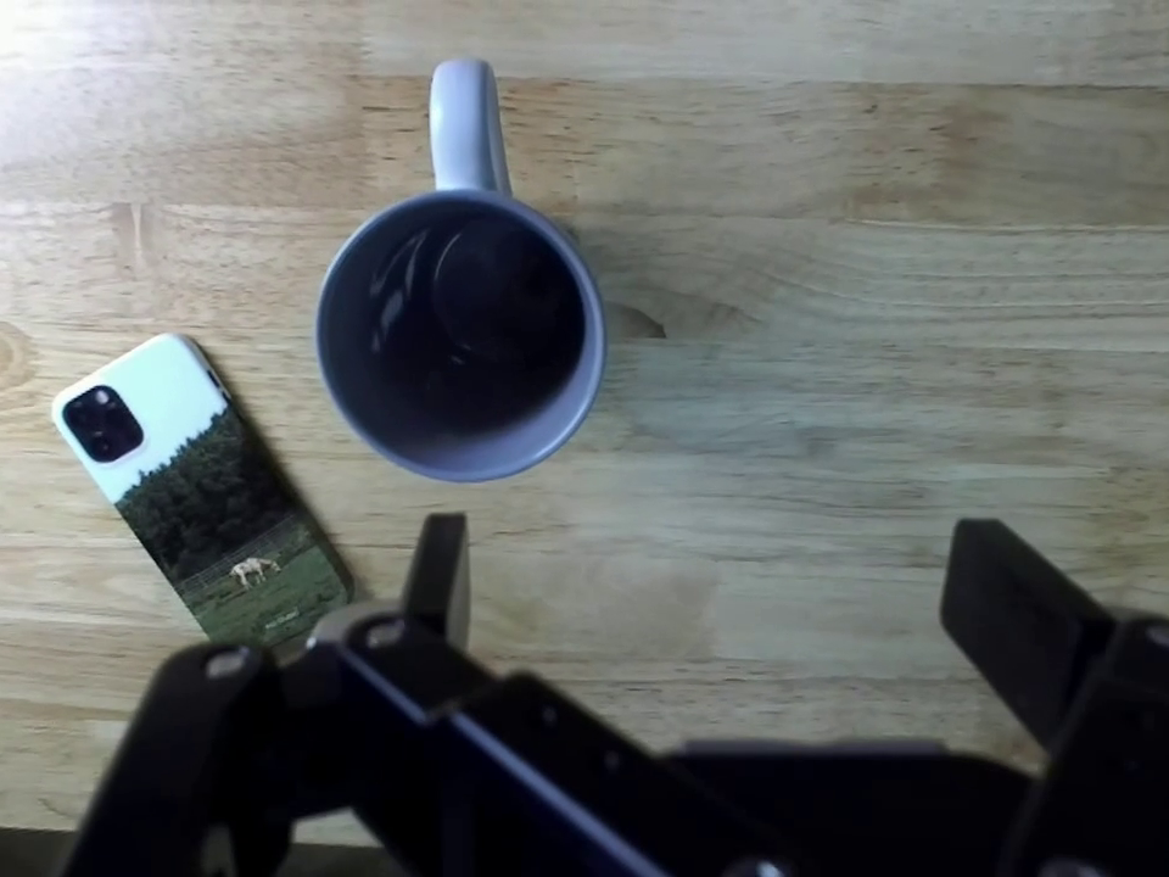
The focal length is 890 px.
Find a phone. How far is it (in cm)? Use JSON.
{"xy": [207, 498], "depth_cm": 40.3}
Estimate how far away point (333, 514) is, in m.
0.412
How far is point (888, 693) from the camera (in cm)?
42.6
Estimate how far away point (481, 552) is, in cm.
41.5
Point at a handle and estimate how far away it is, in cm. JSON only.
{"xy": [466, 129], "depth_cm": 25.8}
